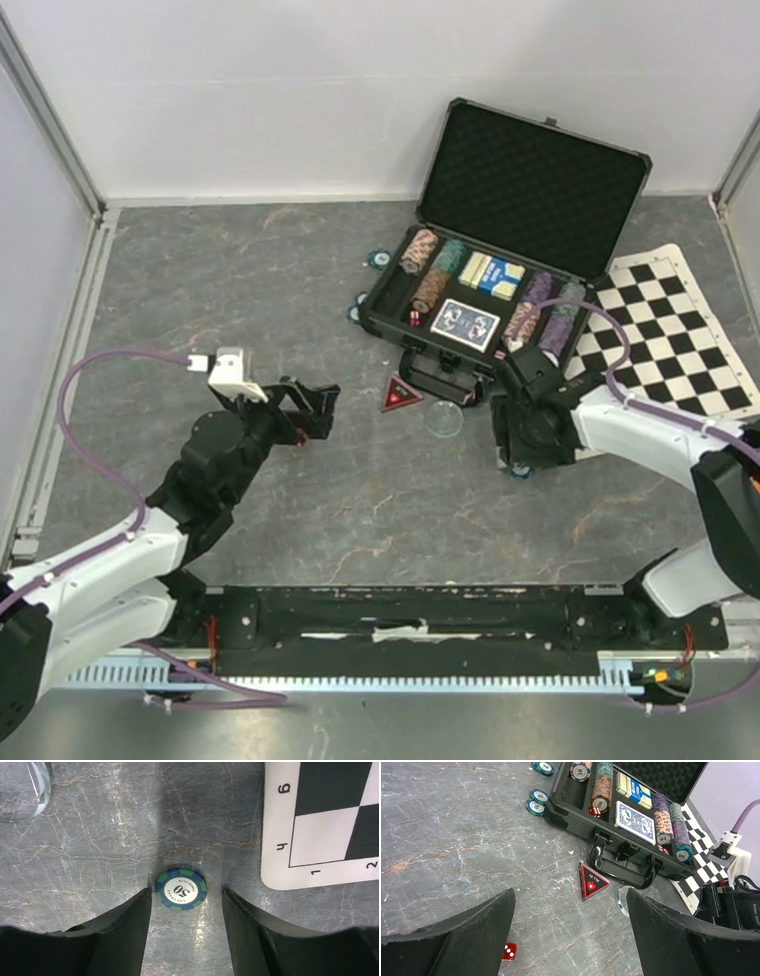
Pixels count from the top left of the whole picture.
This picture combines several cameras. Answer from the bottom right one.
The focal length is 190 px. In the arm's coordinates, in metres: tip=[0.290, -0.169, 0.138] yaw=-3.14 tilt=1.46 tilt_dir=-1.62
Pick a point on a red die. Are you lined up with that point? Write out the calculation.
Red die: pixel (510, 951)
Where the gripper would land, going straight down: (528, 932)
Error right in the picture ≈ -0.021 m
Error up in the picture ≈ -0.027 m
Picture right, in the arm's axes = (cos(yaw), sin(yaw)) = (cos(-3.14), sin(-3.14)) = (-1.000, -0.002)
Picture up, in the arm's axes = (-sin(yaw), cos(yaw)) = (0.002, -1.000)
Move = error right × picture right + error up × picture up = -0.021 × (-1.000, -0.002) + (-0.027) × (0.002, -1.000) = (0.021, 0.027) m
Goal = tip + move = (0.290, -0.169) + (0.021, 0.027) = (0.311, -0.142) m
Length of the move = √(0.021² + 0.027²) = 0.034 m
Lined up (within 0.02 m)? 0.034 ≥ 0.02, so no
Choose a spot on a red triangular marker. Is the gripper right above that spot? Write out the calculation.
Red triangular marker: pixel (592, 881)
Where the gripper would land, going straight down: (528, 932)
Error right in the picture ≈ 0.093 m
Error up in the picture ≈ 0.091 m
Picture right, in the arm's axes = (cos(yaw), sin(yaw)) = (cos(-3.14), sin(-3.14)) = (-1.000, -0.002)
Picture up, in the arm's axes = (-sin(yaw), cos(yaw)) = (0.002, -1.000)
Move = error right × picture right + error up × picture up = 0.093 × (-1.000, -0.002) + 0.091 × (0.002, -1.000) = (-0.093, -0.091) m
Goal = tip + move = (0.290, -0.169) + (-0.093, -0.091) = (0.197, -0.260) m
Length of the move = √((-0.093)² + (-0.091)²) = 0.130 m
Lined up (within 0.02 m)? 0.130 ≥ 0.02, so no
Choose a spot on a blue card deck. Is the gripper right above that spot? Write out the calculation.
Blue card deck: pixel (635, 822)
Where the gripper would land, going straight down: (528, 932)
Error right in the picture ≈ 0.161 m
Error up in the picture ≈ 0.206 m
Picture right, in the arm's axes = (cos(yaw), sin(yaw)) = (cos(-3.14), sin(-3.14)) = (-1.000, -0.002)
Picture up, in the arm's axes = (-sin(yaw), cos(yaw)) = (0.002, -1.000)
Move = error right × picture right + error up × picture up = 0.161 × (-1.000, -0.002) + 0.206 × (0.002, -1.000) = (-0.161, -0.206) m
Goal = tip + move = (0.290, -0.169) + (-0.161, -0.206) = (0.129, -0.375) m
Length of the move = √((-0.161)² + (-0.206)²) = 0.261 m
Lined up (within 0.02 m)? 0.261 ≥ 0.02, so no
